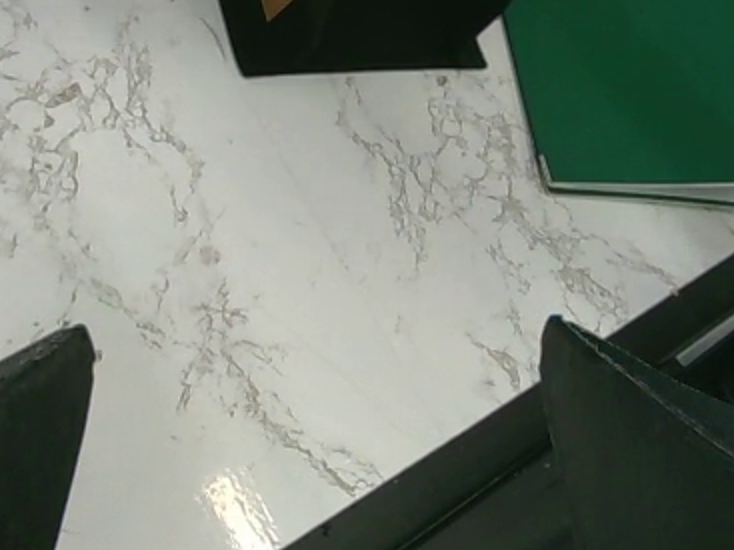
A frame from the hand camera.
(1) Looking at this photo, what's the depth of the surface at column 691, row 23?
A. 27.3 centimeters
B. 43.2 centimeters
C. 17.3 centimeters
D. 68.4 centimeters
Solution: D
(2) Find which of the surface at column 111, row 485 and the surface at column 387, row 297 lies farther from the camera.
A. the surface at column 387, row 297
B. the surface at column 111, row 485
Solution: A
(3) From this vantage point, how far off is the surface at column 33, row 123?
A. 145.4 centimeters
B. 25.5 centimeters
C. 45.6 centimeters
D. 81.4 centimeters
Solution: C
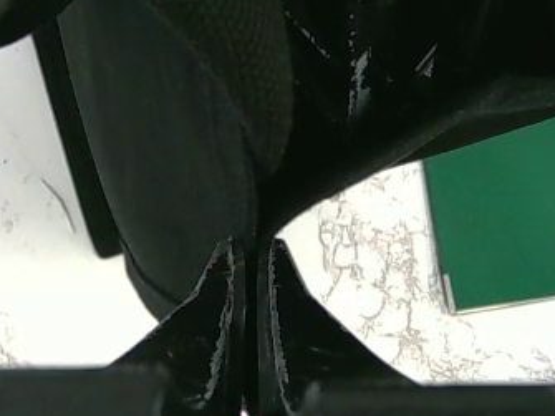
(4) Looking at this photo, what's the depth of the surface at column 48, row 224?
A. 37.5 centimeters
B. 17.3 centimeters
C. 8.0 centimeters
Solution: A
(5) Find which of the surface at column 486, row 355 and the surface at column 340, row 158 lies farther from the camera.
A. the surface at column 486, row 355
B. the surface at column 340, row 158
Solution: A
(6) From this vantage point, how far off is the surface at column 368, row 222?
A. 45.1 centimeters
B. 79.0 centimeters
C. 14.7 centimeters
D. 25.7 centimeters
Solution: A
